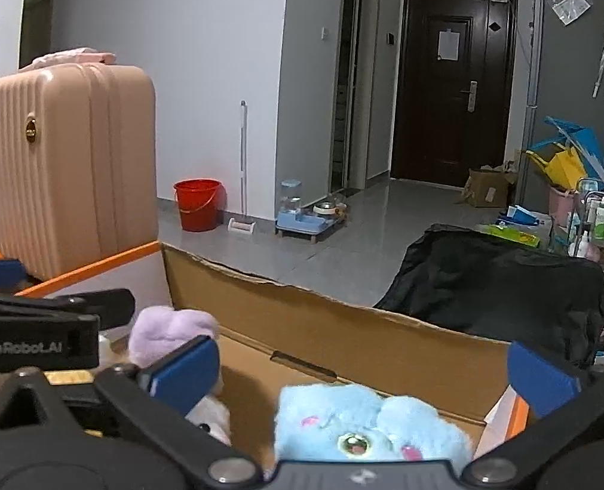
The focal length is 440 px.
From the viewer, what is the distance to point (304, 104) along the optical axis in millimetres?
2937

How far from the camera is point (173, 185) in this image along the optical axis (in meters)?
3.232

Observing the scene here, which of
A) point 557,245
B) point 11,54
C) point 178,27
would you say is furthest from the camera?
point 178,27

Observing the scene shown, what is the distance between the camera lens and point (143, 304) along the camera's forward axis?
1.287 feet

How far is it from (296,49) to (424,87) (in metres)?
2.113

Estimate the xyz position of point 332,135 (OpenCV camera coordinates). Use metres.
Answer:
(0.230, -0.867, 3.445)

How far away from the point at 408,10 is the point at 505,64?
3.820 ft

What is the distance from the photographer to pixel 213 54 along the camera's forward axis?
2.743 metres

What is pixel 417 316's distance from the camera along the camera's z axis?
3.329ft

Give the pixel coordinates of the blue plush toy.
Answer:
[364, 431]

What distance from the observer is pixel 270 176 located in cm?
282.8

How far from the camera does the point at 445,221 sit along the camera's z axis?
3312 millimetres

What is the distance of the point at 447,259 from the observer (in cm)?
101.5

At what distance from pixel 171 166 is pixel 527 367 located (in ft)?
10.842

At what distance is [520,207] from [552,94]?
73.5 cm

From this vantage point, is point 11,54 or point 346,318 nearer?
point 346,318

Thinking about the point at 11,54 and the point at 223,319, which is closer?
the point at 223,319

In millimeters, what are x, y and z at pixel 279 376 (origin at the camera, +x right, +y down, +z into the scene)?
(-19, 101, 333)
